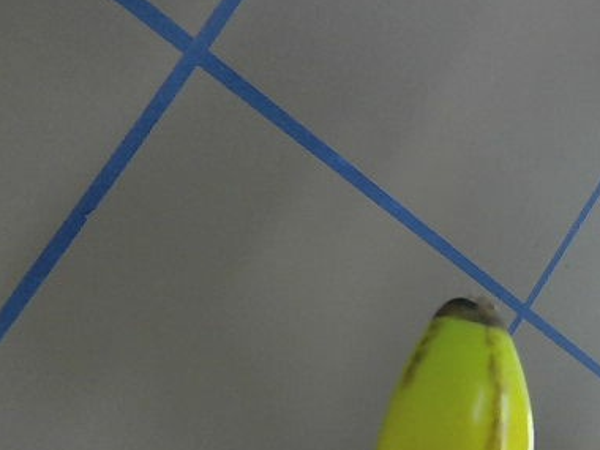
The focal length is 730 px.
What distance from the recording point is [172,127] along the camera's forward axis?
15.82 inches

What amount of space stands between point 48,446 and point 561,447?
0.539 m

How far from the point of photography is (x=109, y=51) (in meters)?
0.370

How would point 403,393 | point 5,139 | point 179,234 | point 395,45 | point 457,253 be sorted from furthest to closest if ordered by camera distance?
1. point 457,253
2. point 395,45
3. point 179,234
4. point 5,139
5. point 403,393

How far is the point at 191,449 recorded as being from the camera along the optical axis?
1.609 ft

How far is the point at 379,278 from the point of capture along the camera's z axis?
531mm

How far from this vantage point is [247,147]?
16.99 inches

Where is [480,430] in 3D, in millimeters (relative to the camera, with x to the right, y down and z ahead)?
(35, 40, 143)

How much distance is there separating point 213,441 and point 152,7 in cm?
28.3

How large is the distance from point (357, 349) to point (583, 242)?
256mm

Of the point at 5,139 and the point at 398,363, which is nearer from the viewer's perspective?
the point at 5,139

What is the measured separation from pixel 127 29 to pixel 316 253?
0.194 meters

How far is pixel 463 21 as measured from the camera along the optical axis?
0.488 meters

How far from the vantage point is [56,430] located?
1.415ft

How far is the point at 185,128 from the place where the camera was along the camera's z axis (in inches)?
16.00

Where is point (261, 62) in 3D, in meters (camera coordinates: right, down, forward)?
(-0.022, -0.093, 0.417)

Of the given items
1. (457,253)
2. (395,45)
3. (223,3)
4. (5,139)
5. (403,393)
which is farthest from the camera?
(457,253)

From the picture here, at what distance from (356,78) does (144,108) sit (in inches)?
5.45

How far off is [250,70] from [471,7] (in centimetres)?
17.3

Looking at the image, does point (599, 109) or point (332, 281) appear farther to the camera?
point (599, 109)

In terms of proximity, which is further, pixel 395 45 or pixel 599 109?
pixel 599 109

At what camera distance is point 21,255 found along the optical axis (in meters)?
0.384

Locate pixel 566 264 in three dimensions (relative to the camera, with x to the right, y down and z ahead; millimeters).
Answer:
(242, 36, 655)
